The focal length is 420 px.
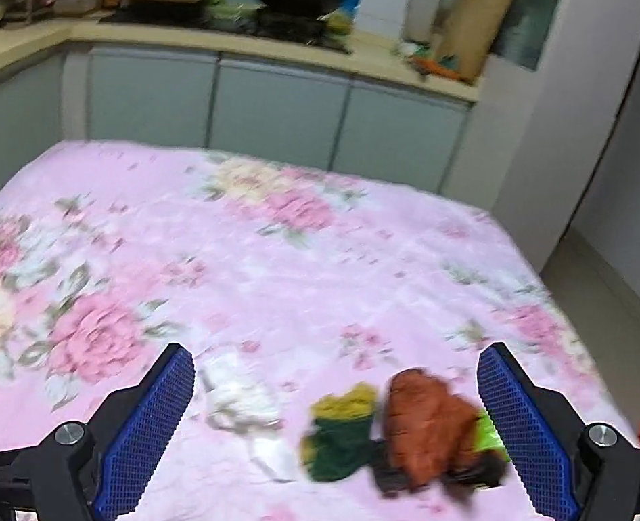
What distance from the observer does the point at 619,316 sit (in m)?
1.743

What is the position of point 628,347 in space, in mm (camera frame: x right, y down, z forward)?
(1438, 427, 1537)

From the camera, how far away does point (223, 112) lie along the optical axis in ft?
3.467

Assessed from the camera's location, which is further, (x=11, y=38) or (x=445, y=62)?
(x=445, y=62)

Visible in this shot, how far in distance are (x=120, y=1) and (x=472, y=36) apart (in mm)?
1200

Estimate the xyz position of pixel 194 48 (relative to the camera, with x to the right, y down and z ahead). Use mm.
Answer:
(-330, -544, 948)

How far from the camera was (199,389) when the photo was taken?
268 mm

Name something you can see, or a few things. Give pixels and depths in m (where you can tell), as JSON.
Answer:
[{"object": "bright green wrapper", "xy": [488, 434]}, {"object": "white crumpled paper", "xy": [241, 398], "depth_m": 0.258}, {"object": "pink floral cloth", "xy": [264, 232], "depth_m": 0.425}]

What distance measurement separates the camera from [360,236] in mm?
461

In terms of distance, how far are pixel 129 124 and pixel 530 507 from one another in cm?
117.9

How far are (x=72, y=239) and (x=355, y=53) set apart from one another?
1.034 meters

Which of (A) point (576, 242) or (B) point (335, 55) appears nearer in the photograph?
(B) point (335, 55)

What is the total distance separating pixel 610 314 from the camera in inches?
68.59

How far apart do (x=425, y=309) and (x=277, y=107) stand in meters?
0.853

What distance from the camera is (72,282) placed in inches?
11.89

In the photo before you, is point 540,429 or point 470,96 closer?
point 540,429

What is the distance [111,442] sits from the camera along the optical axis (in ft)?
0.230

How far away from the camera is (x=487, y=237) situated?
54.9 cm
